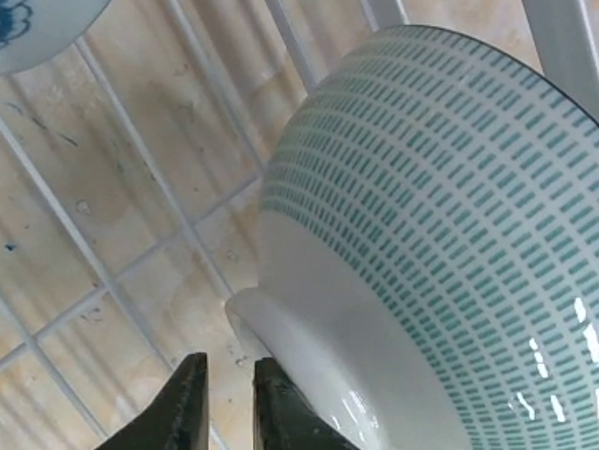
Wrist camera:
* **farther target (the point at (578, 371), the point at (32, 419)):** The point at (32, 419).
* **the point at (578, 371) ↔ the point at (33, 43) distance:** 4.2 in.
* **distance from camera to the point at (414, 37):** 5.2 in.
